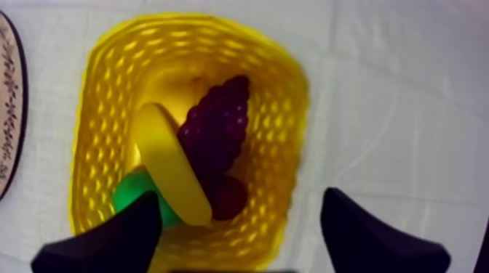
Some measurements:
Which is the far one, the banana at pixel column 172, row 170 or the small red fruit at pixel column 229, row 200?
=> small red fruit
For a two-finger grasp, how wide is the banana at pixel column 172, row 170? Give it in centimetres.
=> 3.5
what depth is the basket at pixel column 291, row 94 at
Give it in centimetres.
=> 24.1
